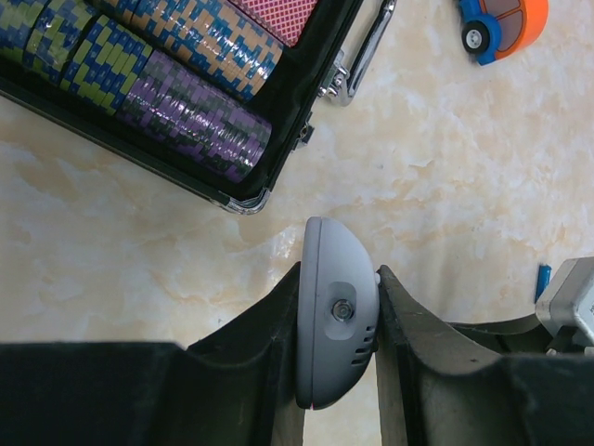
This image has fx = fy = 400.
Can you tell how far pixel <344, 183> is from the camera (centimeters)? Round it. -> 29 centimeters
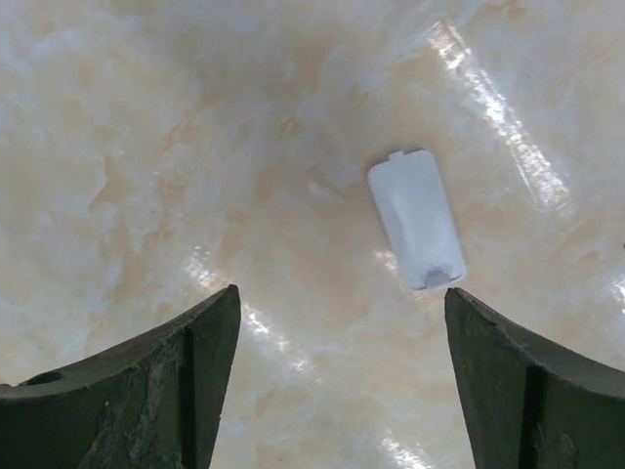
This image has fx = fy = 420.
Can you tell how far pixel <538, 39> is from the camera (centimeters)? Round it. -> 15 centimeters
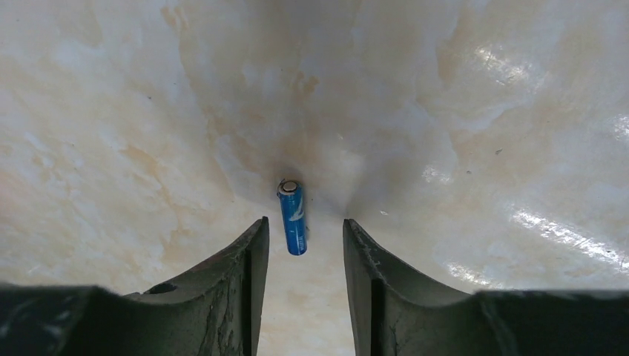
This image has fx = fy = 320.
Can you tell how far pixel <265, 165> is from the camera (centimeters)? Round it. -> 14 centimeters
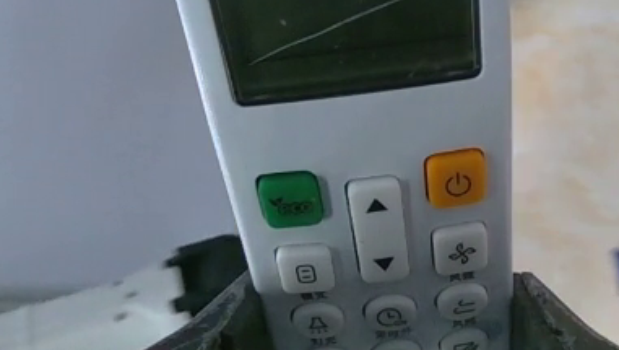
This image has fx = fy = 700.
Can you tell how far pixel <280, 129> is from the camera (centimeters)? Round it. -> 11 centimeters
